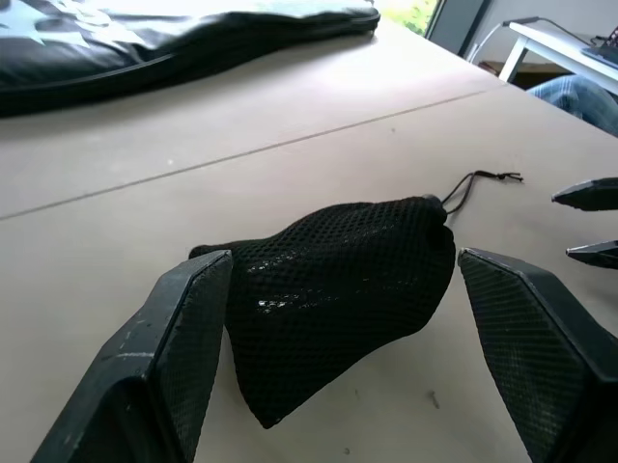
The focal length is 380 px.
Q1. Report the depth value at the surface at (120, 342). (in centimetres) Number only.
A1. 6.3

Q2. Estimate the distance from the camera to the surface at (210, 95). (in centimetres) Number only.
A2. 32.9

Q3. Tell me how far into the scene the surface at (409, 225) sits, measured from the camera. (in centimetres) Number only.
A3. 15.9

